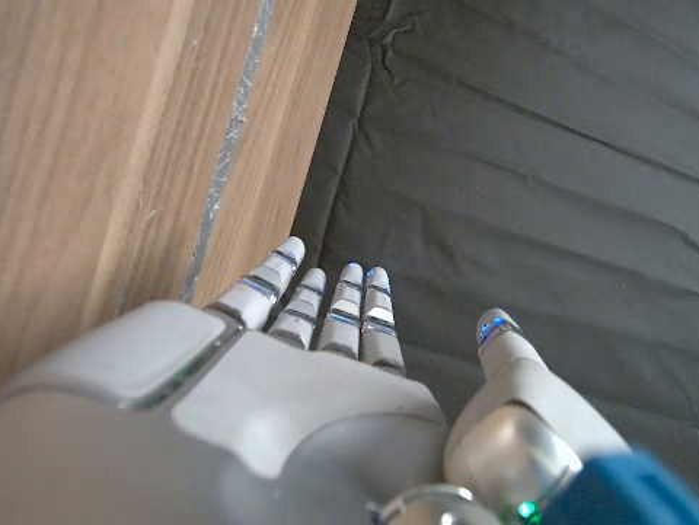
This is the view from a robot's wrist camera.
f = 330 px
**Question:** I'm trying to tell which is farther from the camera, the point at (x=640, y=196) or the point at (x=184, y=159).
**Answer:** the point at (x=640, y=196)

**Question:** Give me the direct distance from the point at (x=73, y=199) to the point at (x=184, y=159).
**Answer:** 0.069 meters

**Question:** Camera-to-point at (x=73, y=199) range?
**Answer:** 0.142 meters

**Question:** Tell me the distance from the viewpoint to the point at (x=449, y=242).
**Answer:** 0.500 meters

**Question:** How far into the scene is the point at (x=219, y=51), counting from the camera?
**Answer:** 0.205 meters

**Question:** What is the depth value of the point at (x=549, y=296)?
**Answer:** 0.492 meters

